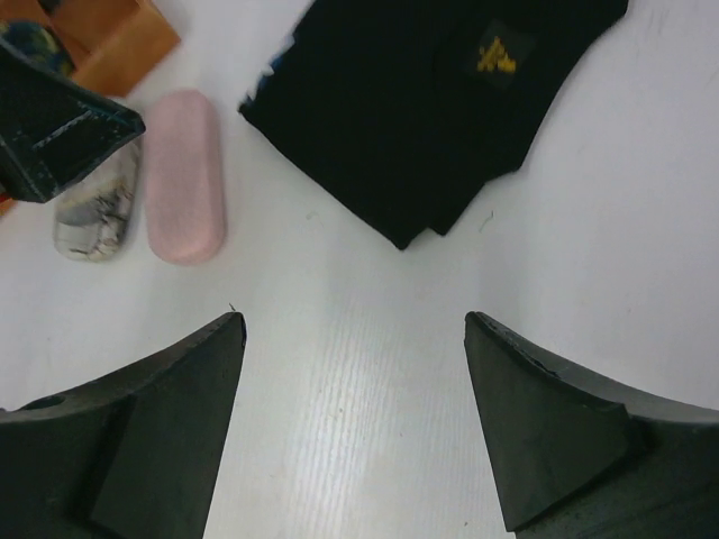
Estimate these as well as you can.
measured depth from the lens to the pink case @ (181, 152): 14 inches
